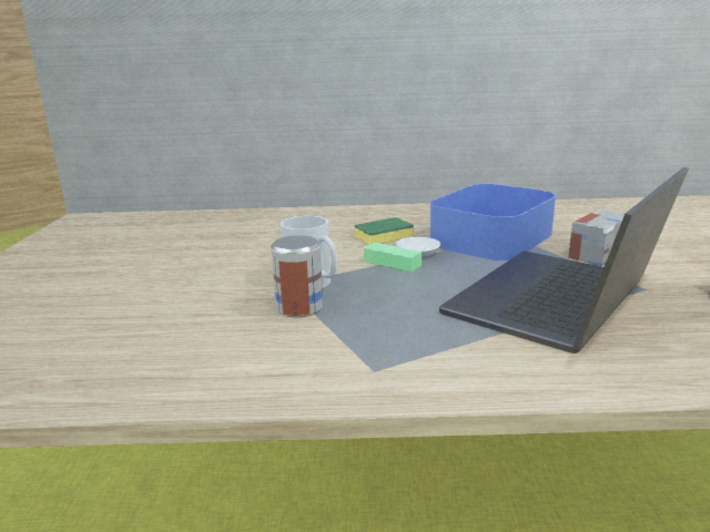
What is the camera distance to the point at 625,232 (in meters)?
0.65

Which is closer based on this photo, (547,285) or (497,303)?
(497,303)

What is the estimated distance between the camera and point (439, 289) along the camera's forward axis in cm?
93.8

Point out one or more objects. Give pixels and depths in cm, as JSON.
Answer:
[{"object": "sponge", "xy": [384, 231], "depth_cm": 116.0}, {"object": "block", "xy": [393, 256], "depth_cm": 102.6}, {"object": "bowl", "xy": [419, 245], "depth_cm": 112.5}, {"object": "box", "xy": [594, 236], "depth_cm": 101.2}]

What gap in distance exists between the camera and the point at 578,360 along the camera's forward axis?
718mm

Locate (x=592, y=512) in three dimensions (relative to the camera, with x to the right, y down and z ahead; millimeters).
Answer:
(539, 559, 1274)

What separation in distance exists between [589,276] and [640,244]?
0.17 m

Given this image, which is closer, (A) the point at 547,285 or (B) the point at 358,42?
(A) the point at 547,285

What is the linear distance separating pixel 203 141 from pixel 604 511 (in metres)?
1.29

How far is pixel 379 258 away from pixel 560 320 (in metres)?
0.36

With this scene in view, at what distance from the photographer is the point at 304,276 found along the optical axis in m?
0.83

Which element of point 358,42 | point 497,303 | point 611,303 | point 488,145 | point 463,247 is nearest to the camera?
point 611,303

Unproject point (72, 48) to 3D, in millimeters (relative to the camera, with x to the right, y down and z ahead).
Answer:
(-671, -518, 1336)

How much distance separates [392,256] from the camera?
1.03 m

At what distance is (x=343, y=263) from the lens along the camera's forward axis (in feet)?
3.50

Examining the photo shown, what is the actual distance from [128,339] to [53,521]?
779 mm

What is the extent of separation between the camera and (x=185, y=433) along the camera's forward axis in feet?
2.05

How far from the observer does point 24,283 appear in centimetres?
101.7
